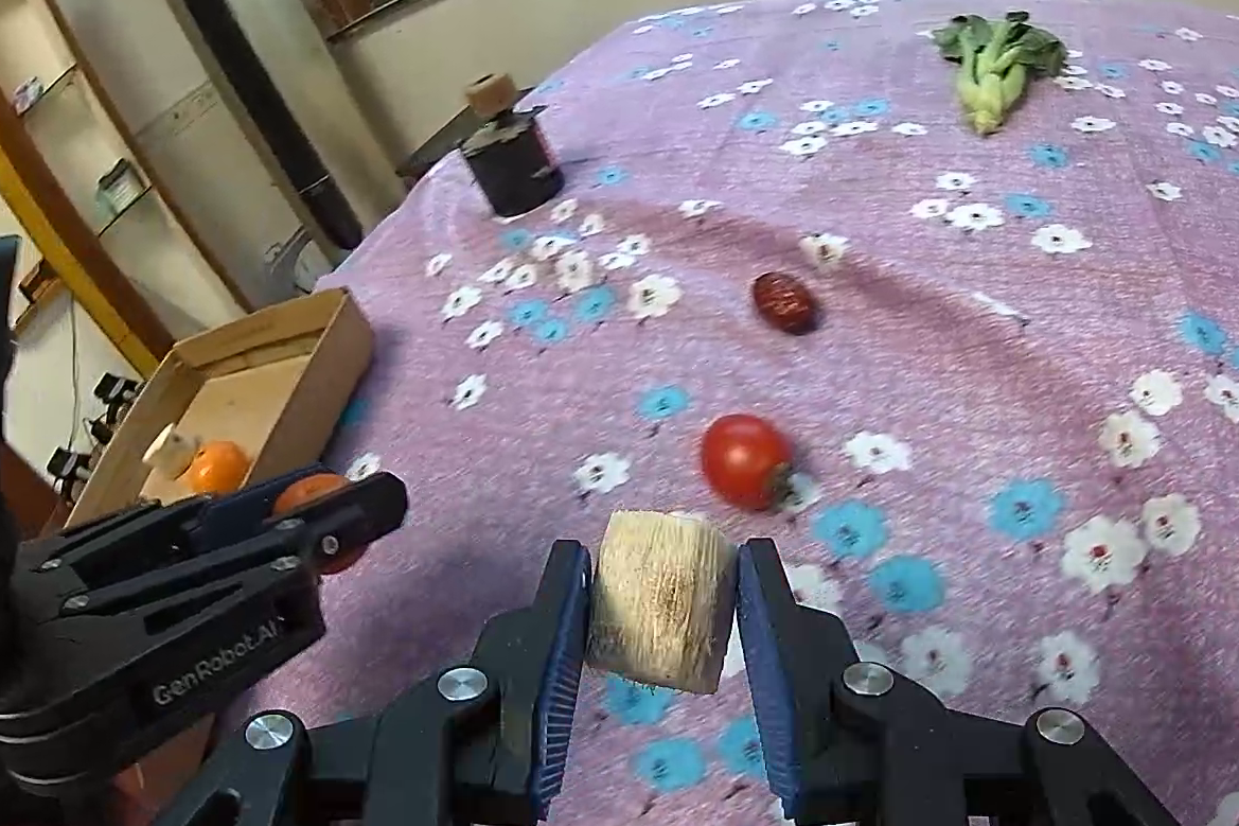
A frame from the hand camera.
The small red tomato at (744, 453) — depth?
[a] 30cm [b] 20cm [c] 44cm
b
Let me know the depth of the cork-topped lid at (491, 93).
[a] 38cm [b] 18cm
a
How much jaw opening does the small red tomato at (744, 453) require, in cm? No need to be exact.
3cm
